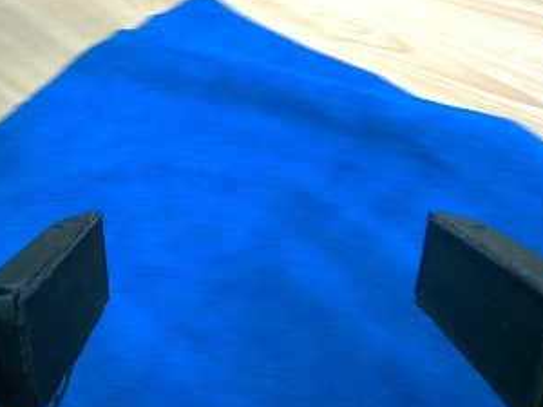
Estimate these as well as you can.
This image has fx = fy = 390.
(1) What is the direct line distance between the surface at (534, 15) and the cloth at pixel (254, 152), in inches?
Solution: 7.6
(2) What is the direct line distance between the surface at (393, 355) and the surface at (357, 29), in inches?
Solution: 7.0
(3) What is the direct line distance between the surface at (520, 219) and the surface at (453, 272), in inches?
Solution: 3.9
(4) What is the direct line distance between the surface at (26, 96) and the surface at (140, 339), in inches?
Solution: 5.8
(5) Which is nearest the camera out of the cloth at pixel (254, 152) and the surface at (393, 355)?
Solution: surface at (393, 355)
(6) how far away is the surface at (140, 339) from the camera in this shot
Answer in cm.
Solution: 13.6
